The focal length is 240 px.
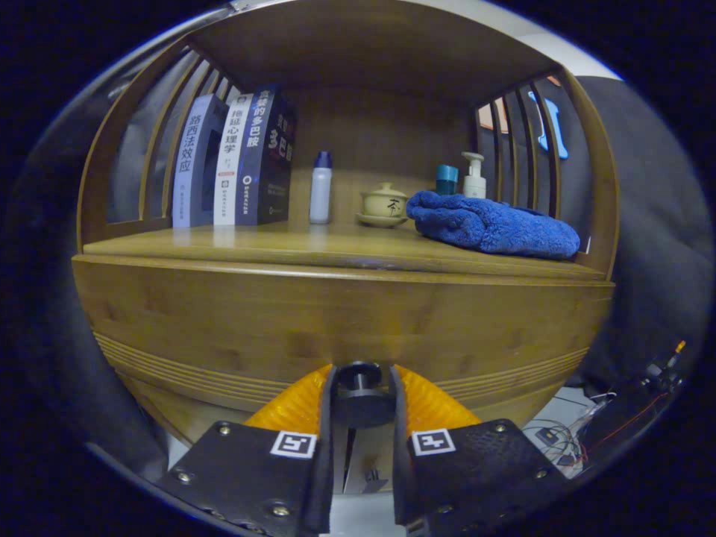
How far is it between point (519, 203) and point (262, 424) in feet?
1.505

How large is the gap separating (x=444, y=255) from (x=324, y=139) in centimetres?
42.1

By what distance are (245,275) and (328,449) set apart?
10.5 centimetres

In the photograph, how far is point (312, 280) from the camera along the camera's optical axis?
126mm

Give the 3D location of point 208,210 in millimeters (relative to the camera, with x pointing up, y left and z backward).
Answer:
(102, 225, -309)

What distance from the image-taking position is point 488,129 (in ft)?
1.385

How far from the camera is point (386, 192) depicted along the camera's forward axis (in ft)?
1.212

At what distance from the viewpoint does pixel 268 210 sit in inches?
13.72

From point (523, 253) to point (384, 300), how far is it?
0.163m

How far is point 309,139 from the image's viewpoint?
0.428 metres

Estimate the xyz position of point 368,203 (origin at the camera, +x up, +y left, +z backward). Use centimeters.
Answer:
(11.8, -1.6, -37.8)

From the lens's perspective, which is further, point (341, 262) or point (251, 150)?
point (251, 150)

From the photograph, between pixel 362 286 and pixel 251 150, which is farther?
pixel 251 150

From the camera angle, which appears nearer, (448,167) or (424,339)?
(424,339)

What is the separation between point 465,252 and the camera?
0.182m

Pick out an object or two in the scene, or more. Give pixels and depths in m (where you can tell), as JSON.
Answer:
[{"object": "white blue-capped bottle", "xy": [321, 188], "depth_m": 0.361}, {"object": "folded blue towel", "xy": [493, 224], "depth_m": 0.180}, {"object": "wooden worktop", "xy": [254, 245]}, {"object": "lidded ceramic cup", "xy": [382, 204], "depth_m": 0.366}, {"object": "round dark drawer knob", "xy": [359, 388]}]

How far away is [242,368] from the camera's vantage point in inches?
5.37

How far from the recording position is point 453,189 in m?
0.407
